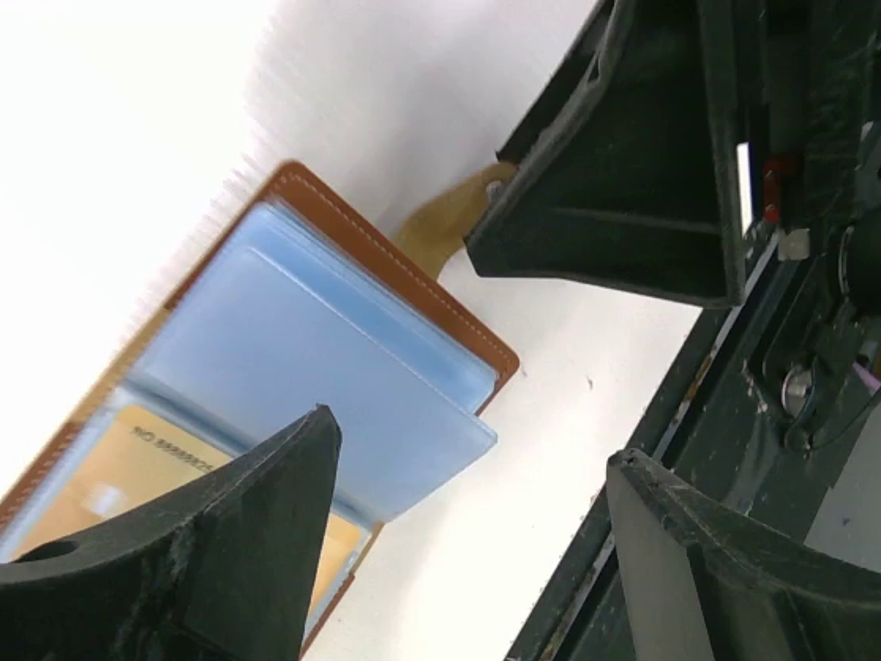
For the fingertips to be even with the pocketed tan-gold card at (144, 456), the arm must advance 2 centimetres.
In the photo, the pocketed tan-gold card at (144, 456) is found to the left of the gripper.
